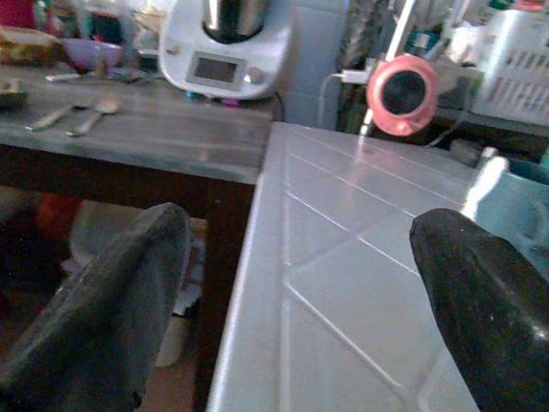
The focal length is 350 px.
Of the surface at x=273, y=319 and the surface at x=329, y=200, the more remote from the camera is the surface at x=329, y=200.
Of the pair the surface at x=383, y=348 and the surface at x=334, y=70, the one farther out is the surface at x=334, y=70.
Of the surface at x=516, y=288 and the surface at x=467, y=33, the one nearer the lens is the surface at x=516, y=288.
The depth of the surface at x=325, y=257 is 27.9 centimeters.
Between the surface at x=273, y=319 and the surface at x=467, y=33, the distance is 78.9 centimeters.
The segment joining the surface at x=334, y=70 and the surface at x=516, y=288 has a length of 97.7 centimeters.
